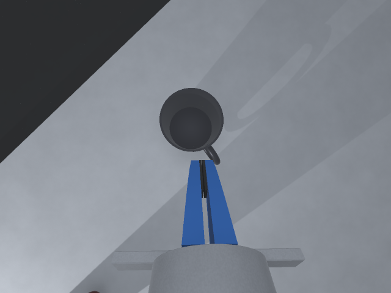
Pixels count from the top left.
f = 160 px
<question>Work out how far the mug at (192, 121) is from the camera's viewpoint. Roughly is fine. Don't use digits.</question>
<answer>Three hundred twenty-three millimetres.</answer>
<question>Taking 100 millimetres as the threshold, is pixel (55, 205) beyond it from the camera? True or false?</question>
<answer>True.</answer>
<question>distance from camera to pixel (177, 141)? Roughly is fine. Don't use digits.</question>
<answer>Three hundred twenty-one millimetres.</answer>
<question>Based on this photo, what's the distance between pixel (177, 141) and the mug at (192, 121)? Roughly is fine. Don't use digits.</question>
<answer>Fifty-two millimetres.</answer>
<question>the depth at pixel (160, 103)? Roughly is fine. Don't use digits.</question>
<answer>Three hundred twenty-five millimetres.</answer>
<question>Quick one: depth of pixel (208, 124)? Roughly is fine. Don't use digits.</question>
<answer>Three hundred twenty-five millimetres.</answer>
